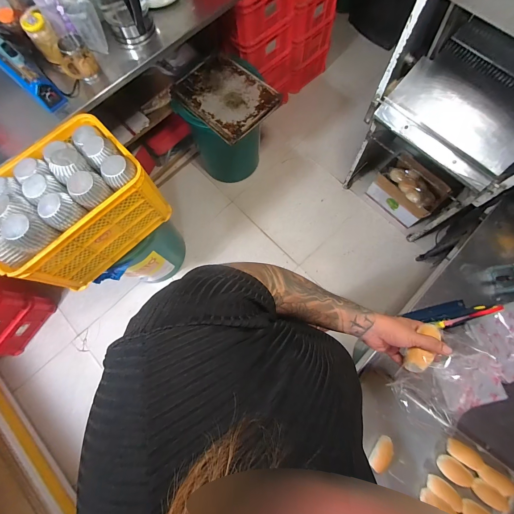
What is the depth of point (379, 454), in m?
0.671
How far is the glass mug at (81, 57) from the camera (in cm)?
91.2
